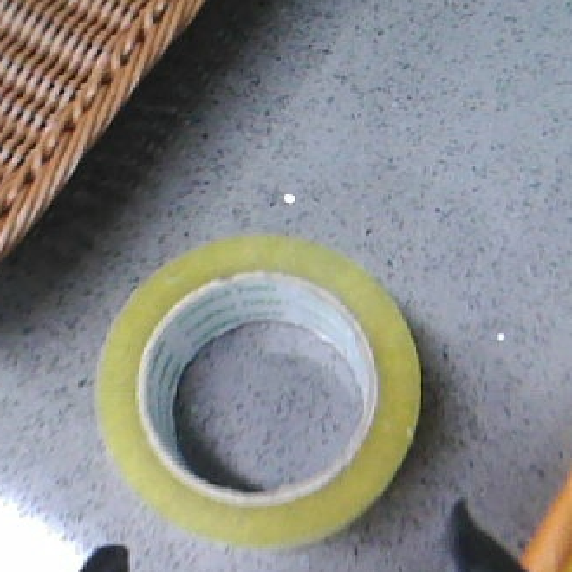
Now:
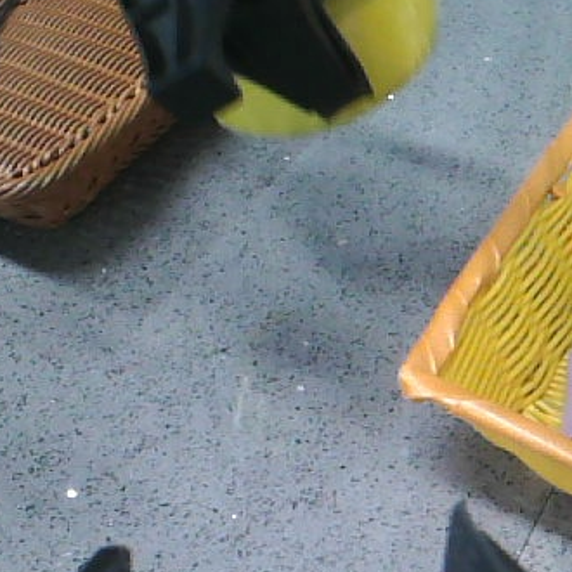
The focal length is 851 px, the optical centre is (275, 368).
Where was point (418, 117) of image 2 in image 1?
[490, 80]
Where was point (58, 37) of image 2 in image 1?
out of view
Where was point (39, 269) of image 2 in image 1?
out of view
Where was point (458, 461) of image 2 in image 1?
out of view
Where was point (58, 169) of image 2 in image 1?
out of view
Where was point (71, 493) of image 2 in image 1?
out of view
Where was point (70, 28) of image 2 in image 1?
out of view
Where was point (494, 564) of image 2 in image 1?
on the gripper
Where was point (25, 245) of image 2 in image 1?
out of view
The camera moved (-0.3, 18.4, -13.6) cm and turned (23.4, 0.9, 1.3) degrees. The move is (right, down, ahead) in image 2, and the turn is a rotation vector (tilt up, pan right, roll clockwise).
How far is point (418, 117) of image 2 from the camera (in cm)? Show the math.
Match in image 1: (490, 80)
Lens distortion: small
Corrected for the turn = (490, 80) rotated by (-23.4, -0.9, -1.3) degrees = (463, 434)
Parallax in y = 434 - 117 = 317 px
Pixels from centre = 434 - 368 = 66 px
Depth = (focal length * move down - pixels from centre * move ahead) / parallax = (851 * 18.4 - 66 * (-13.6)) / 317 = (15658.4 - (-897.6)) / 317 = 16556 / 317 = 52.2 cm
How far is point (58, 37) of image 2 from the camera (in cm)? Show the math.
Match in image 1: out of view, so can't triangulate
Depth by eye ≈ 57.6 cm
